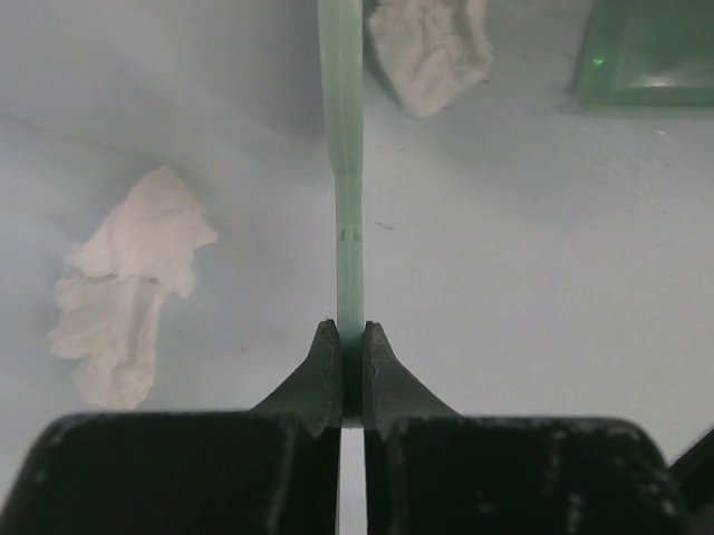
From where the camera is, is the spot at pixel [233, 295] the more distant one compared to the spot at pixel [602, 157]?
Yes
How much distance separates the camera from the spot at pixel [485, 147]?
0.210 m
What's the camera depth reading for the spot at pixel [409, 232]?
0.229 m
